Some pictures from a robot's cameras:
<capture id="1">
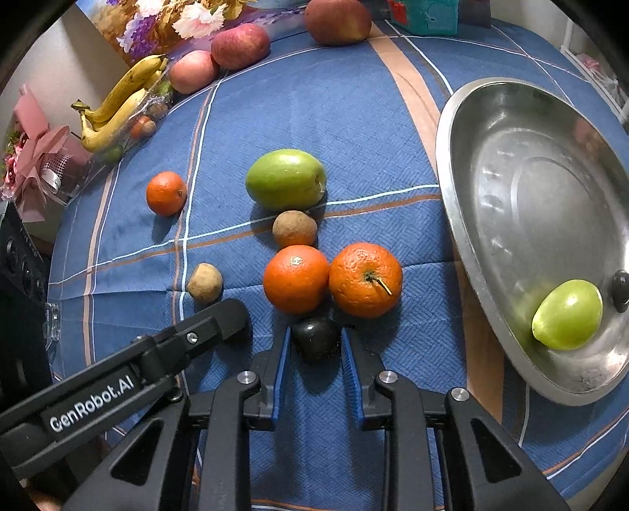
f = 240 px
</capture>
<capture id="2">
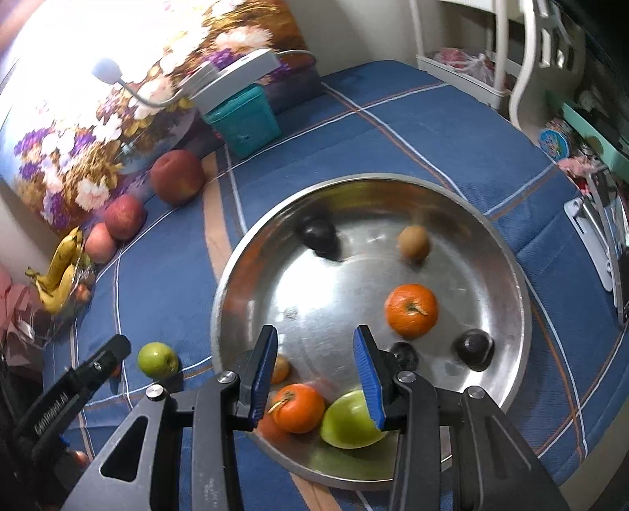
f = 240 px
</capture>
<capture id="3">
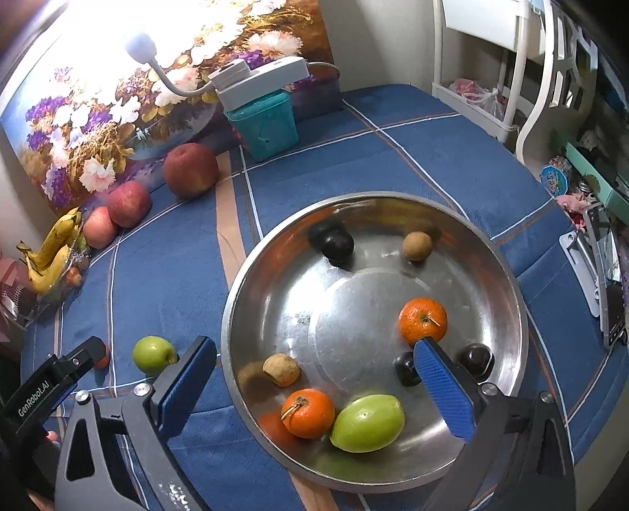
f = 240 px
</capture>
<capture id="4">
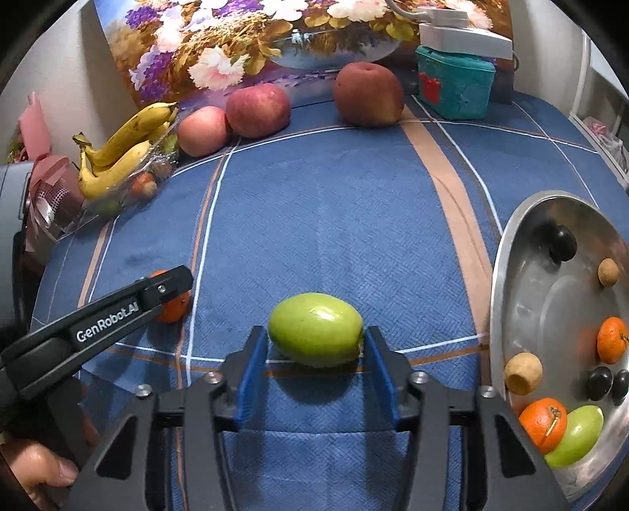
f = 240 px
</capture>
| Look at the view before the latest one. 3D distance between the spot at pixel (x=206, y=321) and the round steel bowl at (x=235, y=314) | 2.1 inches |
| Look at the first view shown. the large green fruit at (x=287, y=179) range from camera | 4.9 inches |
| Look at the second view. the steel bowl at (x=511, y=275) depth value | 4.9 inches |
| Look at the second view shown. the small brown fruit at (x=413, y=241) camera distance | 6.6 inches |
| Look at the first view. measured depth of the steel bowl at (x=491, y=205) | 4.6 inches |
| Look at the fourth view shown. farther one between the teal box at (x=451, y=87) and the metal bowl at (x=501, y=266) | the teal box |
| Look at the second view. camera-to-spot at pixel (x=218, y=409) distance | 2.3 inches |
